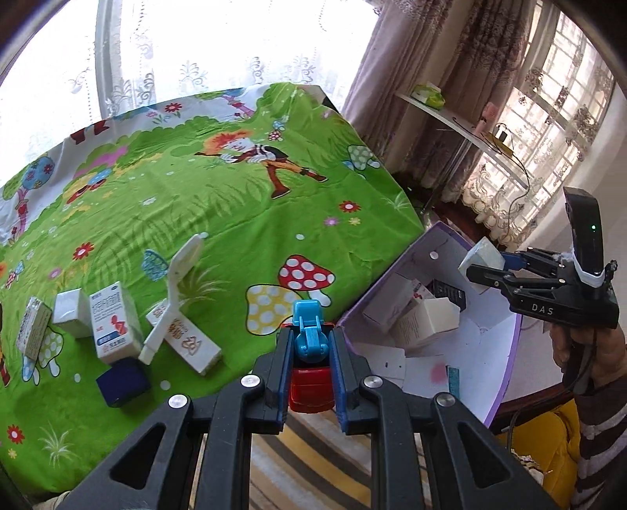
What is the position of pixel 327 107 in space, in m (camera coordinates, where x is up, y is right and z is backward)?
(0.323, 0.035, -0.398)

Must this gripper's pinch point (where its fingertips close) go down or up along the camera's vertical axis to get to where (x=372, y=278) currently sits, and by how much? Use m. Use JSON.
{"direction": "up", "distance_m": 0.026}

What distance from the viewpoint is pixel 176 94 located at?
17.77 inches

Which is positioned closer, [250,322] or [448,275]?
[250,322]

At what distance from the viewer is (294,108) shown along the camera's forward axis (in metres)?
0.44

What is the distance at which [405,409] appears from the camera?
62 mm

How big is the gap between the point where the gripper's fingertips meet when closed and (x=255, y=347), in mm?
104

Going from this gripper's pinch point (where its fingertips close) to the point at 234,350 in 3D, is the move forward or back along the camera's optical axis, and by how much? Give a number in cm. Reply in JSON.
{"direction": "forward", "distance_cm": 7.9}

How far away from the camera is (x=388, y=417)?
61 millimetres

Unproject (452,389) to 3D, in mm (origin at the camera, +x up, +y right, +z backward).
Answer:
(-184, 224, -298)

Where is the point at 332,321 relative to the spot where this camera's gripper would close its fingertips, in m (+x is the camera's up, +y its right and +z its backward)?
(-0.020, 0.026, -0.127)

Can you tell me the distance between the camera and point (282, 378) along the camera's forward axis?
83mm

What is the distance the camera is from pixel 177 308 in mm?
196

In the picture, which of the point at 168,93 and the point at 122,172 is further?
the point at 168,93

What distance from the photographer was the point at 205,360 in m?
0.18

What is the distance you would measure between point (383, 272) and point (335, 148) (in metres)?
0.27

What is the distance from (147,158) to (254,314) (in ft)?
1.26

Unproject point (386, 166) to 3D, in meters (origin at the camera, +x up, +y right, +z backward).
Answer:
(0.672, 0.492, -1.387)

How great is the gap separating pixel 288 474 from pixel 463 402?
308 mm

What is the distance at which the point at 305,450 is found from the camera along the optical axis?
165 mm

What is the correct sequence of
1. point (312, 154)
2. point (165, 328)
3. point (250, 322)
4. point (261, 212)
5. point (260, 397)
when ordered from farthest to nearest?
point (312, 154) > point (261, 212) > point (250, 322) > point (165, 328) > point (260, 397)

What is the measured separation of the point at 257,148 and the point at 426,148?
144.1cm

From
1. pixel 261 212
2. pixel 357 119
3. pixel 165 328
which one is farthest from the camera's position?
pixel 357 119

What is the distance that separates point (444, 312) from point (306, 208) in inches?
9.67

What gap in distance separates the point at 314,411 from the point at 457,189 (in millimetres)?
1766

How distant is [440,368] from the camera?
0.31 meters

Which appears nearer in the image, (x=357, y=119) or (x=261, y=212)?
(x=261, y=212)
